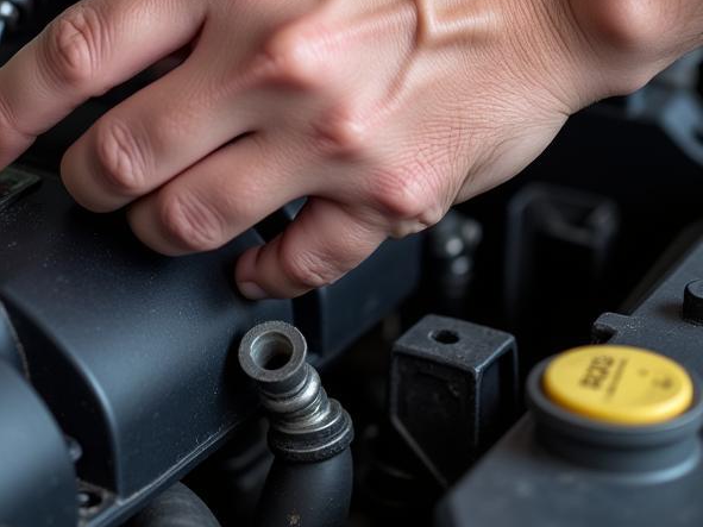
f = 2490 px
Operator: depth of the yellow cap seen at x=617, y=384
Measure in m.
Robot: 0.621 m
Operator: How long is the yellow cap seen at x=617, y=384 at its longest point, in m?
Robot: 0.038 m
